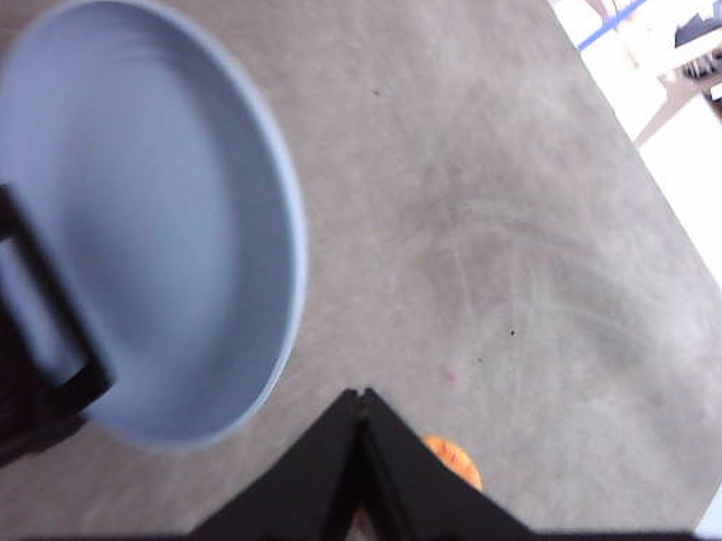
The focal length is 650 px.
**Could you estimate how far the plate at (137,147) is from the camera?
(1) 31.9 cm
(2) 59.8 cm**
1

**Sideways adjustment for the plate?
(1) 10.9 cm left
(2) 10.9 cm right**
1

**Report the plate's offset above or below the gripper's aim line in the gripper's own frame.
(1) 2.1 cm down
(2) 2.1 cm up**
2

